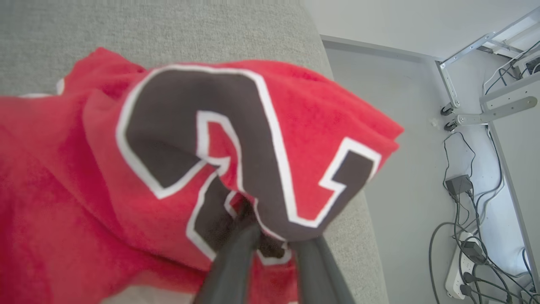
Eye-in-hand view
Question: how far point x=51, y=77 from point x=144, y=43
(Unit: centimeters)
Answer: 7.3

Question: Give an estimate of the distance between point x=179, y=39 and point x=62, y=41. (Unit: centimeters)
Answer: 8.8

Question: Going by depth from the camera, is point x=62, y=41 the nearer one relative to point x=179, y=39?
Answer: Yes

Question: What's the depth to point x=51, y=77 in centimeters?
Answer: 14.0

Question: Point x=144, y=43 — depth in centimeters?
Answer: 17.8

